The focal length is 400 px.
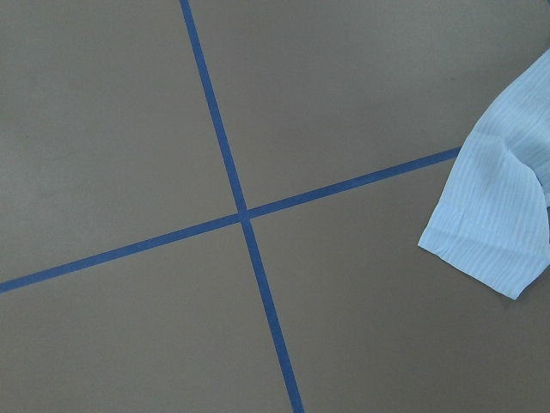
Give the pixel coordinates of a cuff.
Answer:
(490, 249)

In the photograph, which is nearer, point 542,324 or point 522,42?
point 542,324

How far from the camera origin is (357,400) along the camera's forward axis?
1.202 feet

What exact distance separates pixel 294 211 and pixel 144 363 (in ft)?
0.681

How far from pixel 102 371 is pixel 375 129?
1.201 feet

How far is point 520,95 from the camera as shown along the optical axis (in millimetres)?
419

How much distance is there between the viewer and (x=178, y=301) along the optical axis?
39.6 cm

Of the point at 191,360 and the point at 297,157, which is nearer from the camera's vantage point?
the point at 191,360

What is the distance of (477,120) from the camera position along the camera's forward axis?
42.2cm

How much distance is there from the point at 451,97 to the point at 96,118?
390 mm

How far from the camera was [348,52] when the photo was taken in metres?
0.448

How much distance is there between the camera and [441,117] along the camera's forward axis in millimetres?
425

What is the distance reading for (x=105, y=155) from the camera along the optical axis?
17.20 inches

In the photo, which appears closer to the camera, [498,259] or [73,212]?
[498,259]

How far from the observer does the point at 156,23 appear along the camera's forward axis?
0.472 meters

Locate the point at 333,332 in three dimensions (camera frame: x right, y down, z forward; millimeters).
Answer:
(55, 118, 381)

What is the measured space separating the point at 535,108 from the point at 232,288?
363 millimetres

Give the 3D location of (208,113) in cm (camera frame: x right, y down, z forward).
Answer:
(-7.4, -10.6, 44.1)
